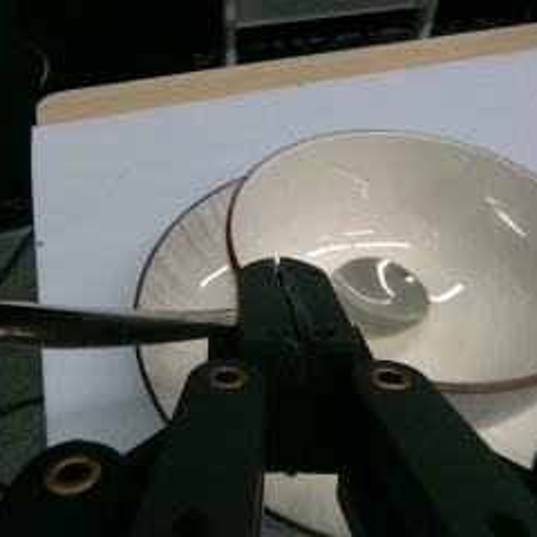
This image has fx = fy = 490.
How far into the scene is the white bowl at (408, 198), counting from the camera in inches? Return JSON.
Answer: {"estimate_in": 7.7}
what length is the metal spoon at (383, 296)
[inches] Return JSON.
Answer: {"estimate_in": 1.5}
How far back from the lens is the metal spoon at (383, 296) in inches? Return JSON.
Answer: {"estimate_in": 7.3}
